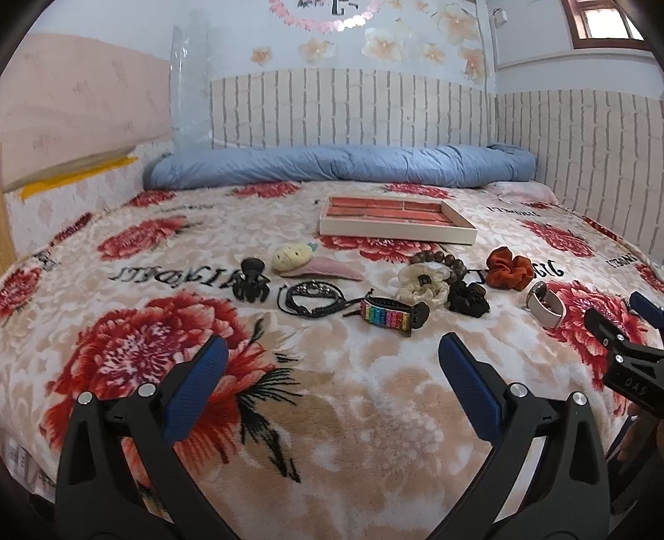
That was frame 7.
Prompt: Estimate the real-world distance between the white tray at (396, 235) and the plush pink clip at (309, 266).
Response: 8.4 inches

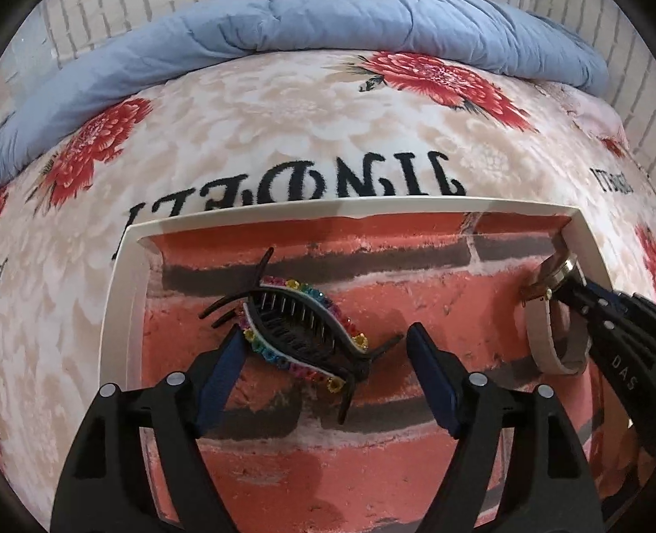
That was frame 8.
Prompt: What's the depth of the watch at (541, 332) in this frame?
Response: 4.3 inches

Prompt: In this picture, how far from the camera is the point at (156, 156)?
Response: 7.7 inches

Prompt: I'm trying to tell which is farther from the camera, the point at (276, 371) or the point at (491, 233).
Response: The point at (491, 233)

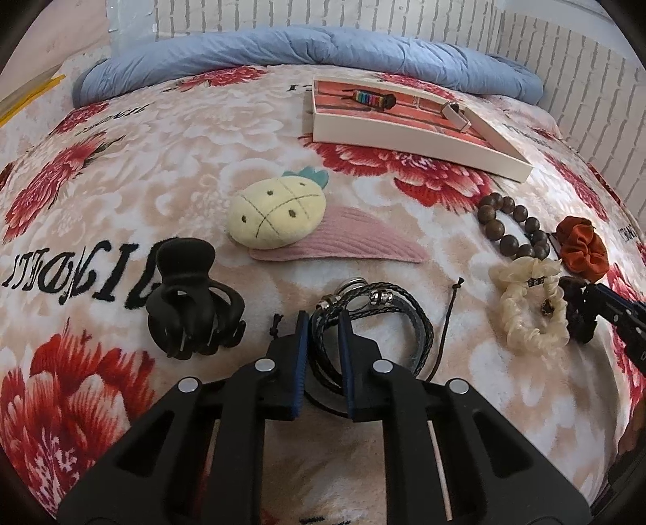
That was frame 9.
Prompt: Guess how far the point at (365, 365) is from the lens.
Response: 3.1 inches

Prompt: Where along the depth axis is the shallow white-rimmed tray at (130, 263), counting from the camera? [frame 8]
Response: 4.5 inches

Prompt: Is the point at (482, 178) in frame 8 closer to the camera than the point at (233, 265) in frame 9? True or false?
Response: False

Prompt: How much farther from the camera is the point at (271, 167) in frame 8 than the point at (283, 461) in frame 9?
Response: 3.8 inches

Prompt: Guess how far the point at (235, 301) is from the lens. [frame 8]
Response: 5.1 inches

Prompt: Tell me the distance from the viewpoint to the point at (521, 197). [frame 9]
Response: 10.1 inches

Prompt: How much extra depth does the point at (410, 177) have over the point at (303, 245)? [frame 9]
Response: 3.6 inches

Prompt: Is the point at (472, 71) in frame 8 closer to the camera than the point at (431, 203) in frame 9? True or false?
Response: False

